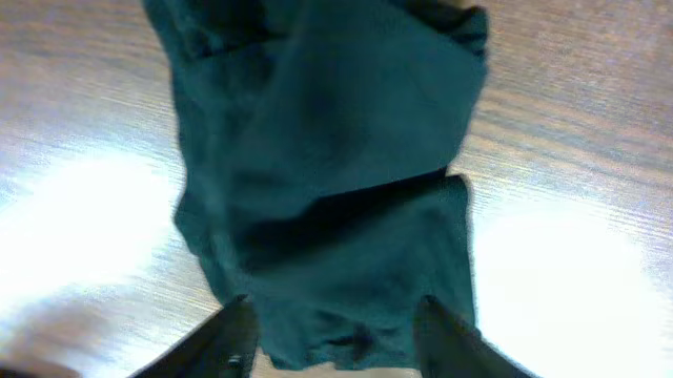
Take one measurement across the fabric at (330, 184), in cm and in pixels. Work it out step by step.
True span ≈ 18.3 cm
Edge pixels: (186, 184), (465, 184)
Span in pixels = 465 − 186 = 279 px
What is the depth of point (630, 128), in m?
0.187
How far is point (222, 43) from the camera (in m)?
0.195
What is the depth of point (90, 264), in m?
0.276
